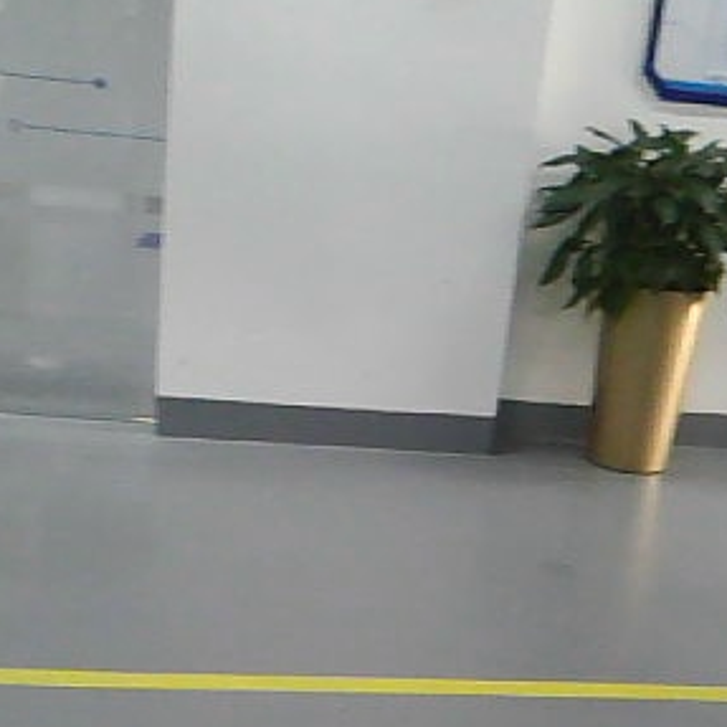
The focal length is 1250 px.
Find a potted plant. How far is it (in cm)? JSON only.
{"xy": [664, 216], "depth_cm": 313.1}
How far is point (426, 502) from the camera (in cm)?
309.7
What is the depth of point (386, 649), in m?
2.29
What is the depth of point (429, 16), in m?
3.13
